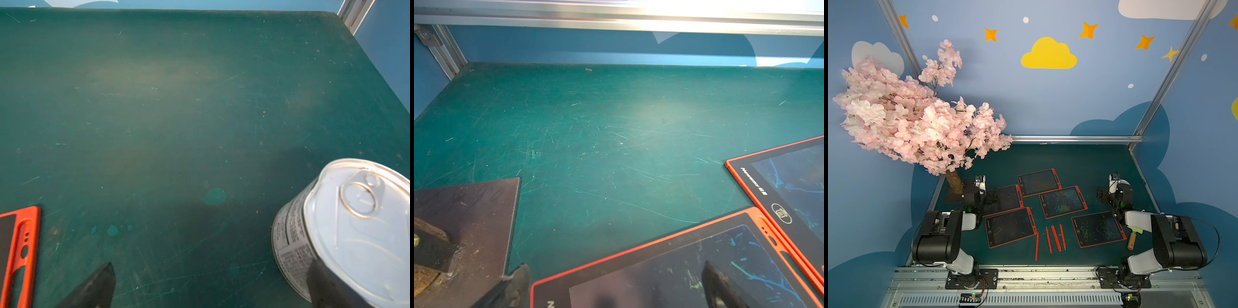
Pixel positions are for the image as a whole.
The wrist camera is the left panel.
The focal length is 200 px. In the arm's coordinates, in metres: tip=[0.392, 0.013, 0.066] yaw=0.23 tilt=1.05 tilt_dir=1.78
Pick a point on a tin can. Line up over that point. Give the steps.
Tin can: pixel (374, 239)
Going straight down, the gripper lands at: (204, 284)
Error right in the image ≈ 0.087 m
Error up in the image ≈ 0.017 m
Image right, in the arm's axes = (cos(yaw), sin(yaw)) = (cos(0.23), sin(0.23)) = (0.974, 0.228)
Image up, in the arm's axes = (-sin(yaw), cos(yaw)) = (-0.228, 0.974)
Move = error right × image right + error up × image up = 0.087 × (0.974, 0.228) + 0.017 × (-0.228, 0.974) = (0.081, 0.036) m
Target = tip + move = (0.392, 0.013) + (0.081, 0.036) = (0.473, 0.049) m
Length of the move = √(0.081² + 0.036²) = 0.089 m
Lined up to begin with (within 0.02 m)? 0.089 ≥ 0.02, so no
